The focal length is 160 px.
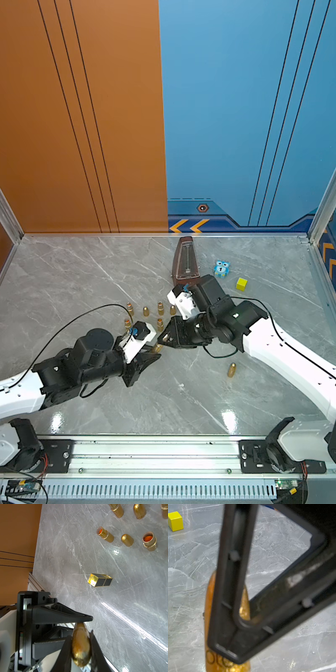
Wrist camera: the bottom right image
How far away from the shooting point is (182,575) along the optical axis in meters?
0.318

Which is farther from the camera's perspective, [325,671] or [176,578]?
[176,578]

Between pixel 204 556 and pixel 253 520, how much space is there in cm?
33.8

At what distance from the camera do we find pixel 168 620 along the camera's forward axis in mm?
253

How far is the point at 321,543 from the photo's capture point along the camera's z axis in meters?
0.063

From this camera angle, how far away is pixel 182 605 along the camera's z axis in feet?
0.906

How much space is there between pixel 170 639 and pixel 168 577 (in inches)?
4.97

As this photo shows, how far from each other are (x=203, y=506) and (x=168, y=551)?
0.719 feet

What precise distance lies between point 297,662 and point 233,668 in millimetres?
226

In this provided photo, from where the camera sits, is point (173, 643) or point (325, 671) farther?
point (325, 671)

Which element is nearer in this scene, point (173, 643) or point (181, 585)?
point (173, 643)

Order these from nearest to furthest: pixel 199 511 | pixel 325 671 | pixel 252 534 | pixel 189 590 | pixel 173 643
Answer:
pixel 252 534 → pixel 173 643 → pixel 325 671 → pixel 189 590 → pixel 199 511

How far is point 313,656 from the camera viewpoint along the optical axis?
10.68 inches

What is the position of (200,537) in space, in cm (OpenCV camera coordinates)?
(-13.0, -11.6, 40.5)

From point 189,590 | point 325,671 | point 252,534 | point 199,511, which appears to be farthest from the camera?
point 199,511

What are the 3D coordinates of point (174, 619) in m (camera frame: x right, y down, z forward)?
(-0.131, 0.049, 0.256)

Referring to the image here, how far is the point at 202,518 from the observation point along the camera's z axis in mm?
459

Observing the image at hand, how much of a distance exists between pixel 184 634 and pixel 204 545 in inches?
8.68

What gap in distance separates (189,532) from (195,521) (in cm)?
5.0

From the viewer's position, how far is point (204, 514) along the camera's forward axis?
47.5 centimetres

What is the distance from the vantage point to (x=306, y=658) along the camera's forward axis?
266 millimetres

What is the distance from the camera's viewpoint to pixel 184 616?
0.264m

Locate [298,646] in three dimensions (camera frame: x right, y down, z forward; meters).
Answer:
(0.075, 0.091, 0.276)
